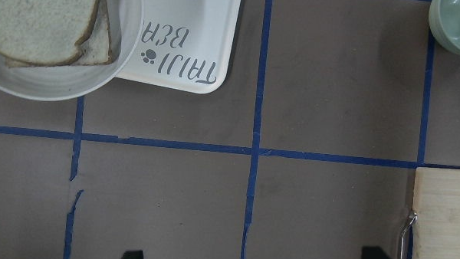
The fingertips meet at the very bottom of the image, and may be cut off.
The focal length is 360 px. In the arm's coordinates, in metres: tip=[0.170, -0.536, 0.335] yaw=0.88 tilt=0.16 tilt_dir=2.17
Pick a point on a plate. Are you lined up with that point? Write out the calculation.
Plate: pixel (44, 83)
Going straight down, the gripper lands at: (223, 180)
Error right in the picture ≈ -0.201 m
Error up in the picture ≈ 0.123 m
Picture right, in the arm's axes = (cos(yaw), sin(yaw)) = (cos(0.88), sin(0.88)) = (0.637, 0.771)
Picture up, in the arm's axes = (-sin(yaw), cos(yaw)) = (-0.771, 0.637)
Move = error right × picture right + error up × picture up = -0.201 × (0.637, 0.771) + 0.123 × (-0.771, 0.637) = (-0.223, -0.077) m
New position = tip + move = (0.170, -0.536) + (-0.223, -0.077) = (-0.053, -0.613) m
Distance to move = √((-0.223)² + (-0.077)²) = 0.236 m
Lined up (within 0.02 m)? 0.236 ≥ 0.02, so no
